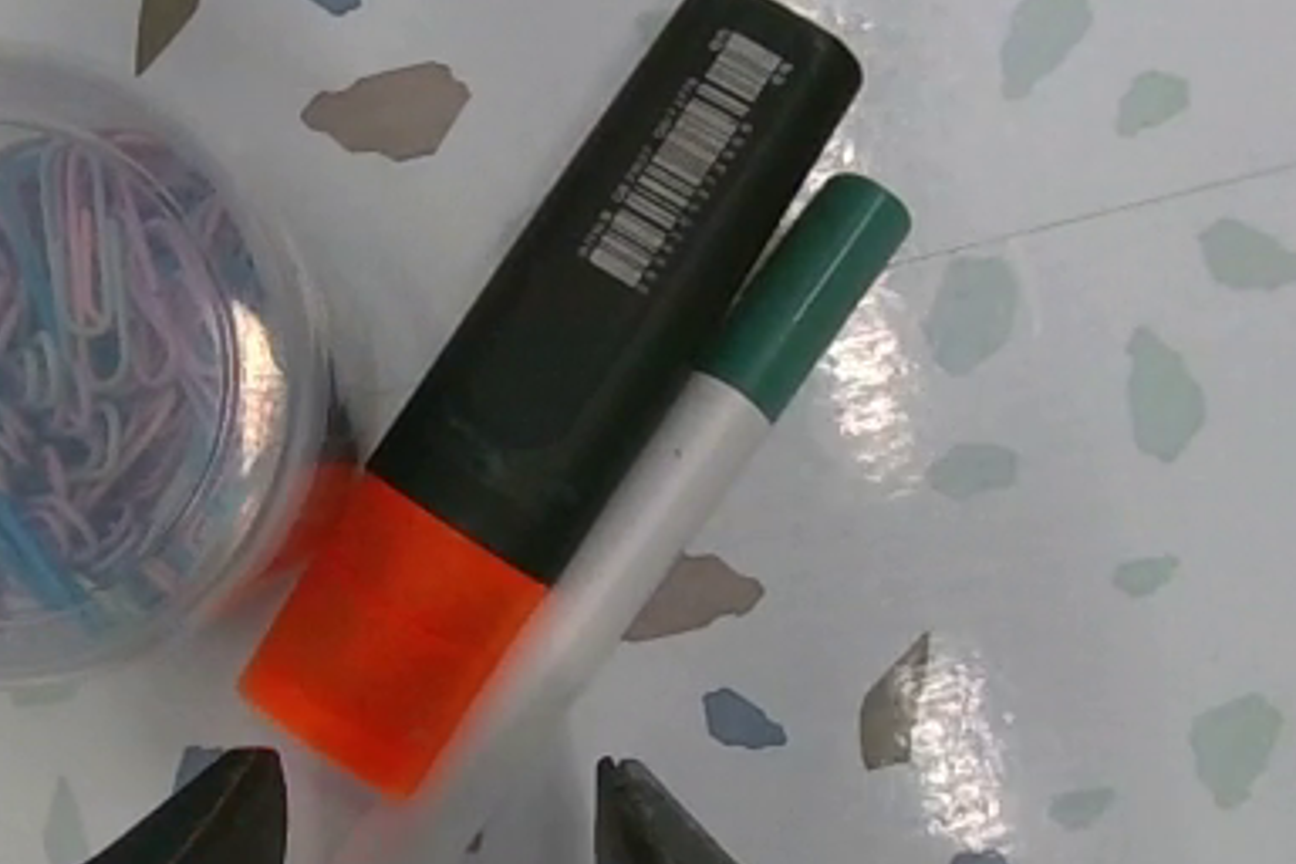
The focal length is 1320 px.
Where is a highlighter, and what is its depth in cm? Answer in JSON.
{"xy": [507, 453], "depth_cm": 15.5}
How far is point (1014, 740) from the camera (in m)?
0.17
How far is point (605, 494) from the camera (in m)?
0.16
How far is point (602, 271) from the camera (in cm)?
15.5
